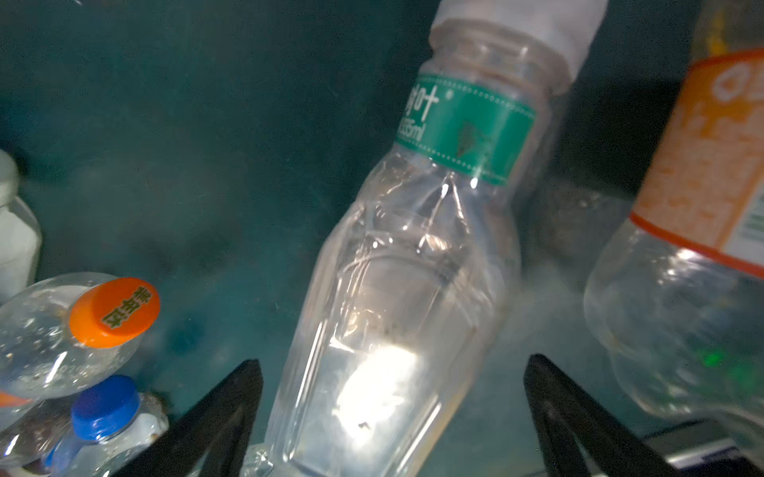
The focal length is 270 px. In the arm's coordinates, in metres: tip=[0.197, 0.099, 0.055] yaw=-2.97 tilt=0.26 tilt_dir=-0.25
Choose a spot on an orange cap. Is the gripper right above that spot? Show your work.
Orange cap: at (115, 312)
Spot straight below the gripper: (381, 371)
Gap right in the picture ≈ -0.136 m
Gap up in the picture ≈ -0.005 m, ignoring height (the point only appears above the landing spot because of the viewpoint)
Picture right, in the arm's axes = (cos(yaw), sin(yaw)) = (cos(-2.97), sin(-2.97)) = (-0.985, -0.171)
Picture up, in the arm's axes = (-sin(yaw), cos(yaw)) = (0.171, -0.985)
Move = gap right * picture right + gap up * picture up = -0.136 * (-0.985, -0.171) + (-0.005) * (0.171, -0.985) = (0.133, 0.028) m
New position = tip + move = (0.197, 0.099) + (0.133, 0.028) = (0.330, 0.127) m
Length of the move = sqrt(0.133^2 + 0.028^2) = 0.136 m
Lined up (within 0.02 m)? 0.136 >= 0.02, so no
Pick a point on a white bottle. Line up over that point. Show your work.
White bottle: at (415, 285)
Spot straight below the gripper: (381, 371)
Gap right in the picture ≈ 0.011 m
Gap up in the picture ≈ 0.041 m
Picture right, in the arm's axes = (cos(yaw), sin(yaw)) = (cos(-2.97), sin(-2.97)) = (-0.985, -0.171)
Picture up, in the arm's axes = (-sin(yaw), cos(yaw)) = (0.171, -0.985)
Move = gap right * picture right + gap up * picture up = 0.011 * (-0.985, -0.171) + 0.041 * (0.171, -0.985) = (-0.004, -0.042) m
New position = tip + move = (0.197, 0.099) + (-0.004, -0.042) = (0.193, 0.057) m
Length of the move = sqrt((-0.004)^2 + (-0.042)^2) = 0.042 m
Lined up before the move (within 0.02 m)? 0.042 >= 0.02, so no
